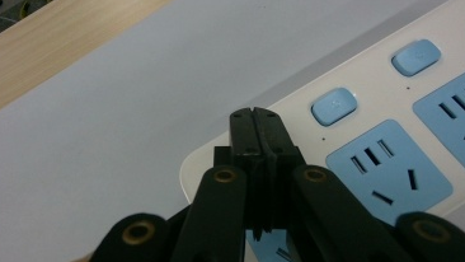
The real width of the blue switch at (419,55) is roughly 11 millimeters.
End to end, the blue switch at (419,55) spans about 19 millimeters.
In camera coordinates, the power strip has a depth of 113 millimeters.
